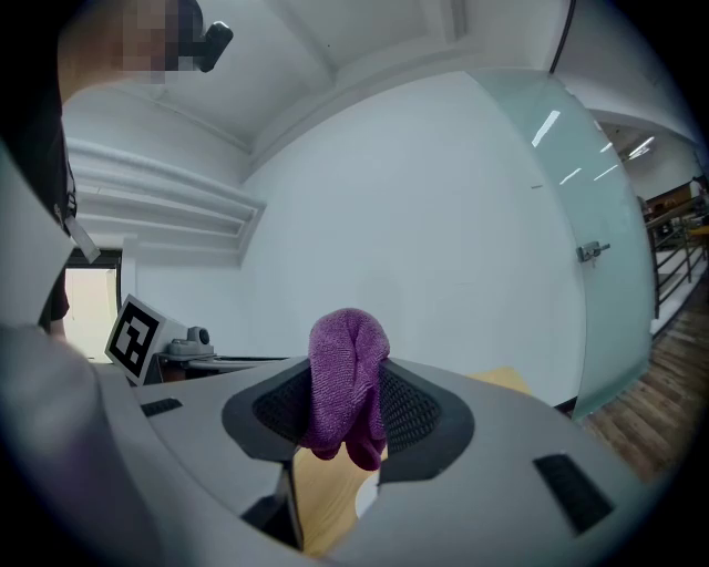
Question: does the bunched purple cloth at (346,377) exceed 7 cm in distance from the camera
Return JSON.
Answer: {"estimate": true}

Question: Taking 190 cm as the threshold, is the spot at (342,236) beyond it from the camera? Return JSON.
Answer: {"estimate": false}

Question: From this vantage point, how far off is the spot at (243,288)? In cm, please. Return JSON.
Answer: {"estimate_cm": 147.5}

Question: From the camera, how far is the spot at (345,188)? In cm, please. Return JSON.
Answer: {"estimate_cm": 100.8}

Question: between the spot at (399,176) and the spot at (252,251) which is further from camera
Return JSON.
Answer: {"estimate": "spot at (252,251)"}

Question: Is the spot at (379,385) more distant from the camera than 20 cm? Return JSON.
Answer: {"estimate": false}

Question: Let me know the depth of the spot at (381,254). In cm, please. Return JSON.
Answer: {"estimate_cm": 92.4}

